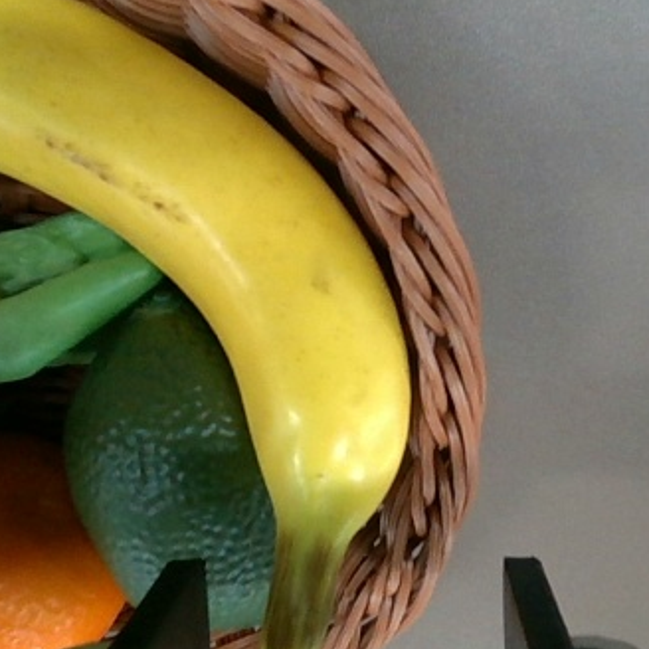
[request] If the photo is rotated 90 degrees clockwise, which ends up farther right: the dark green fruit @ <175, 458> or the banana @ <123, 171>?
[reply] The banana
[request] Were the photo printed and hung upside down on a wall, which of the banana @ <123, 171> or the dark green fruit @ <175, 458> would be seen nearer the floor?
[reply] The banana
[request] To nudge the banana @ <123, 171> with the gripper, which way should the gripper head, right or left, from the camera's view?
[reply] Left
